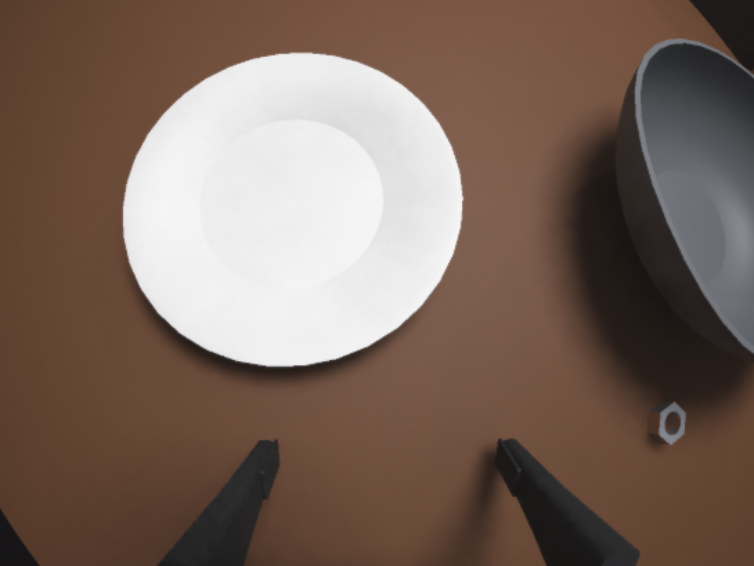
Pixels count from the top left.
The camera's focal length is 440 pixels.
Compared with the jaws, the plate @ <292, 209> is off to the left.
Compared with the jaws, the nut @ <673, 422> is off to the right.
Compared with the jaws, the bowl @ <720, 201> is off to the right.
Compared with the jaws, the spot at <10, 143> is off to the left.
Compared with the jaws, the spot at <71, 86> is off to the left.
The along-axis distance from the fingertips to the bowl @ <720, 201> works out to 5.9 centimetres.
